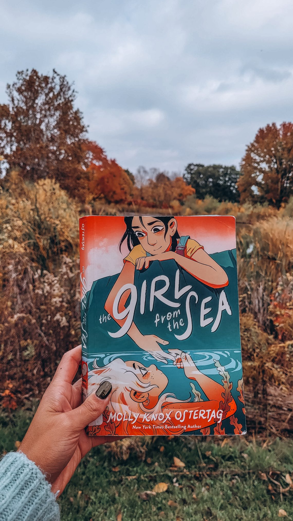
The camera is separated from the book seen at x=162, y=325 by 0.36m.
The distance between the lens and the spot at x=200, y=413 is 0.36m.
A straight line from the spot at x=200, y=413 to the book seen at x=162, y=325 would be 0.09m long.
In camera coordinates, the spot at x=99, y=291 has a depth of 0.35m.
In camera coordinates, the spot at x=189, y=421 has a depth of 0.36m.
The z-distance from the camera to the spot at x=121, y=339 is 0.36m.
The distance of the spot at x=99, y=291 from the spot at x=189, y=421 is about 0.15m.
